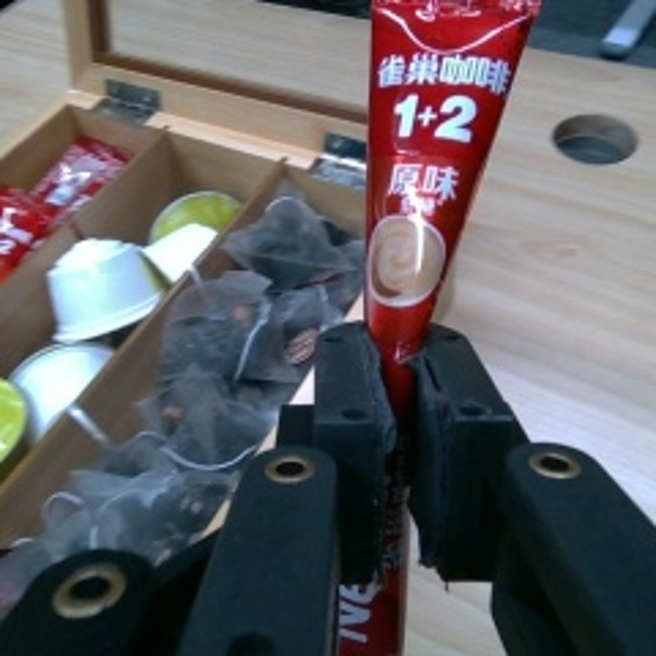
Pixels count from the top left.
Judging by eye, the white cup at (107, 291) is 242mm from the camera.
The white cup at (107, 291) measures 44mm across.
